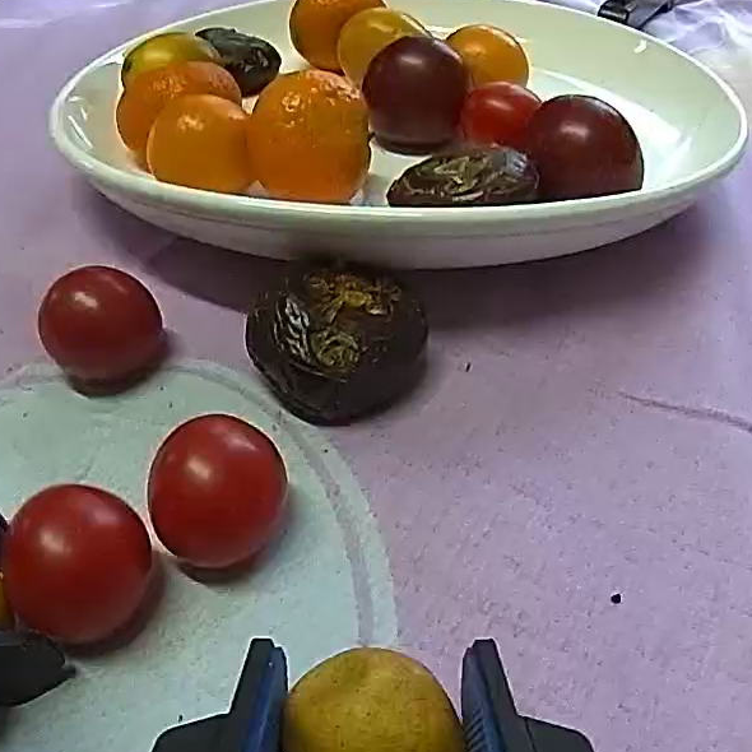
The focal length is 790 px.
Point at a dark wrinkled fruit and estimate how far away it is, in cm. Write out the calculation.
Location: (339, 337)
Edges: (284, 280), (396, 398)
Span in pixels = sqrt((396 - 284)^2 + (398 - 280)^2) = 163 px
Physical span: about 3.9 cm
Depth = focal length * physical span / span in pixels = 790 * 3.9 / 163 = 18.9 cm
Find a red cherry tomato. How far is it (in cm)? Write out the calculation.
Location: (218, 474)
Edges: (217, 414), (217, 567)
Span in pixels = 567 - 414 = 153 px
Physical span: about 3.0 cm
Depth = focal length * physical span / span in pixels = 790 * 3.0 / 153 = 15.5 cm
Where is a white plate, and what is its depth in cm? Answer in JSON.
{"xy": [686, 117], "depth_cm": 26.7}
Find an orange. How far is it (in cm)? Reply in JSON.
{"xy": [310, 124], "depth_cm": 20.9}
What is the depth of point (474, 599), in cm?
15.4
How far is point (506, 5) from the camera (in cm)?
33.6
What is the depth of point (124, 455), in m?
0.182
